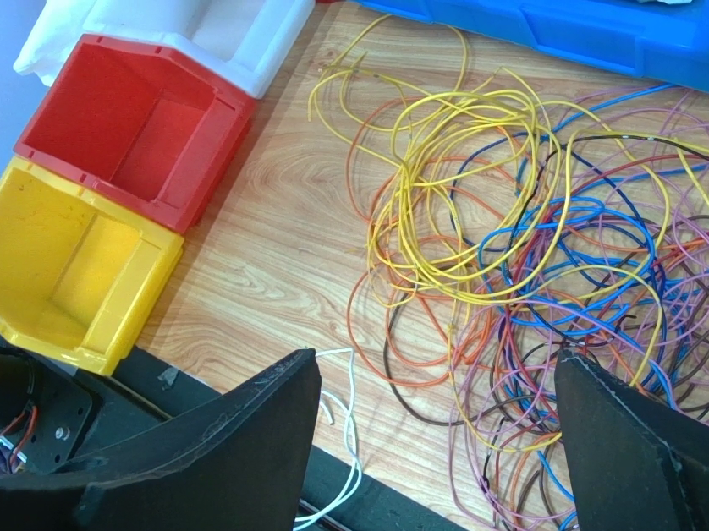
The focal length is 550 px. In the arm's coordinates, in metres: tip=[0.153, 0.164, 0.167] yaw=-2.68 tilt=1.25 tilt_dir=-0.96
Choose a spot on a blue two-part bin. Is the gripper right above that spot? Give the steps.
Blue two-part bin: pixel (640, 39)
Where the gripper would land: (558, 427)
Gap right in the picture: about 0.067 m
Gap up in the picture: about 0.181 m
Picture right, in the arm's axes = (cos(yaw), sin(yaw)) = (cos(-2.68), sin(-2.68)) = (-0.895, -0.445)
Picture up, in the arm's axes = (-sin(yaw), cos(yaw)) = (0.445, -0.895)
Move = gap right * picture right + gap up * picture up = 0.067 * (-0.895, -0.445) + 0.181 * (0.445, -0.895) = (0.021, -0.192) m
Goal = tip + move = (0.153, 0.164) + (0.021, -0.192) = (0.174, -0.028) m
Distance to move = sqrt(0.021^2 + (-0.192)^2) = 0.193 m
Lined up (within 0.02 m)? 0.193 >= 0.02, so no
